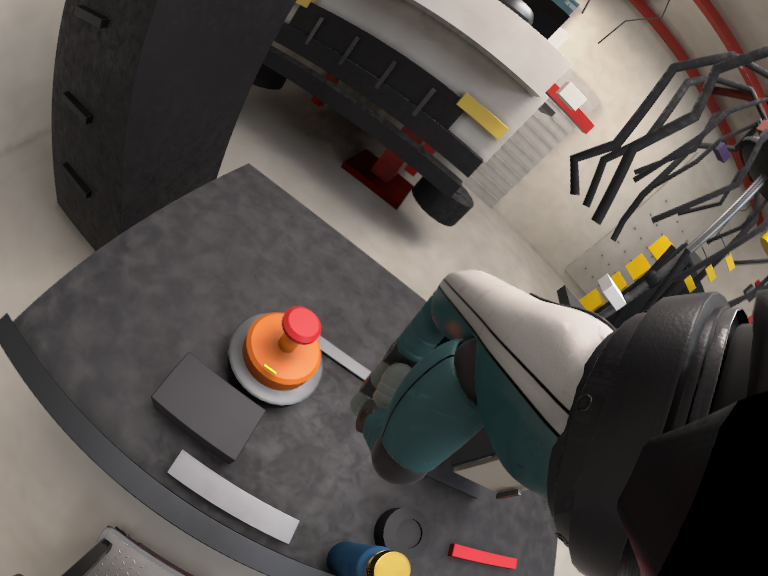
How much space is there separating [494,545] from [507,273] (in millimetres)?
3523

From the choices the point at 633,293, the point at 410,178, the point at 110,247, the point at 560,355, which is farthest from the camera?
the point at 410,178

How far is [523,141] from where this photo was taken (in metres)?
4.16

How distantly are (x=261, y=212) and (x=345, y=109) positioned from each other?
58.22 inches

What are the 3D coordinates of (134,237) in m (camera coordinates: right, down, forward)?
(-0.474, -0.096, 0.467)

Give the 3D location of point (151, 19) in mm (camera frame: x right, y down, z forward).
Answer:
(-566, -653, 418)

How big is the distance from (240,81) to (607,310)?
2.60 m

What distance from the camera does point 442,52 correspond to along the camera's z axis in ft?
5.05

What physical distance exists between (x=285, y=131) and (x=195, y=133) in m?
1.95

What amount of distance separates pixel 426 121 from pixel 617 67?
406.5 cm

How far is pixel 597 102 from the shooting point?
3.38 m

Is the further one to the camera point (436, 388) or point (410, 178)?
point (410, 178)

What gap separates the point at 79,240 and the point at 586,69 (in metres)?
5.78

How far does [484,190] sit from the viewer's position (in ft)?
15.80

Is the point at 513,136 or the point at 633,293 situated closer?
the point at 633,293

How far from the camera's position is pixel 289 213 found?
76.1 cm

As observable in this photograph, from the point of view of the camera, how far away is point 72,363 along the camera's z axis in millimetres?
296

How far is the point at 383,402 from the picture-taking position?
5.31 inches

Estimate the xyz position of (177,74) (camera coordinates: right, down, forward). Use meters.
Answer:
(-0.622, -0.643, 0.657)

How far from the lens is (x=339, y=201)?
2.48 m

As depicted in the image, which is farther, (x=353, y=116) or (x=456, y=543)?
(x=353, y=116)

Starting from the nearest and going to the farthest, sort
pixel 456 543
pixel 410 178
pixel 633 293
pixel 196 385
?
1. pixel 196 385
2. pixel 456 543
3. pixel 633 293
4. pixel 410 178

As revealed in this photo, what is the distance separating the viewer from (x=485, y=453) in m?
0.44
